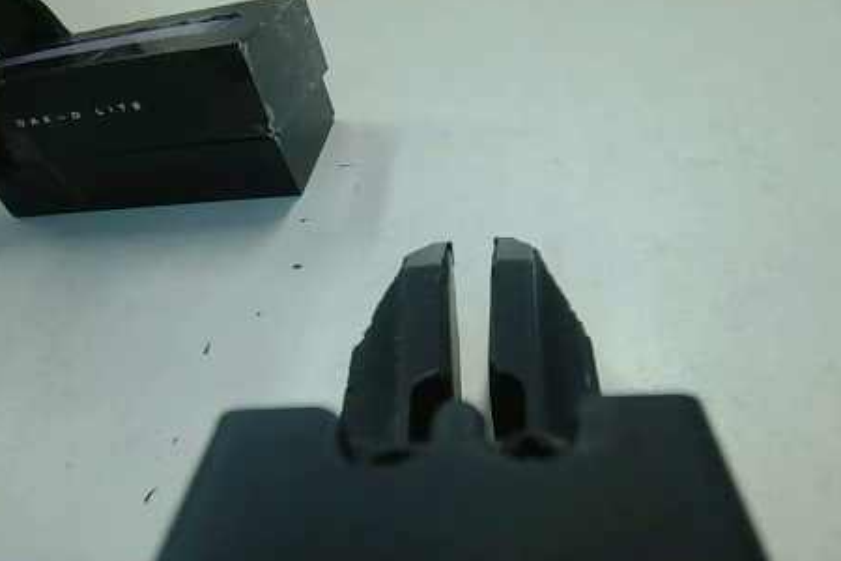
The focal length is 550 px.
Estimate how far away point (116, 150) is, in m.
0.203
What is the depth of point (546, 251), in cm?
16.8
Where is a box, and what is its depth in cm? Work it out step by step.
Position in the image: (185, 107)
Opposite edges: (6, 146), (324, 88)
Size in the image = sqrt((324 - 6)**2 + (146 - 88)**2) = 323 px
Physical size ~ 11.9 cm
Distance from the camera = focal length * physical size / size in the image = 550 * 11.9 / 323 = 20.3 cm
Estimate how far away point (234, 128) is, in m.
0.192
